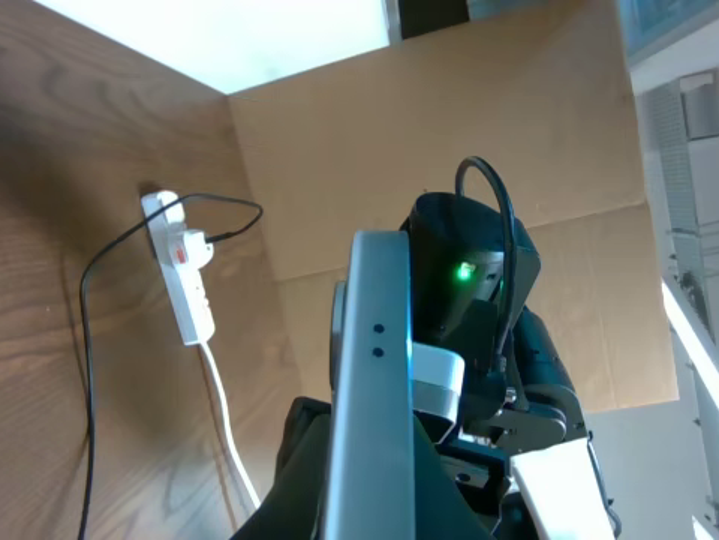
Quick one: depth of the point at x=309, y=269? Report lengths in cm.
107.0 centimetres.
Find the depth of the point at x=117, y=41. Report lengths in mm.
643 millimetres.
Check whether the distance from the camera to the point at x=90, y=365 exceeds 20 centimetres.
Yes.
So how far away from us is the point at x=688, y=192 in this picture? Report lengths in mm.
3123 millimetres.
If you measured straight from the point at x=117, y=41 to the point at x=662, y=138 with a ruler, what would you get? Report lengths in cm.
361.7 centimetres.
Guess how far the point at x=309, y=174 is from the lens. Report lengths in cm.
103.1 centimetres.
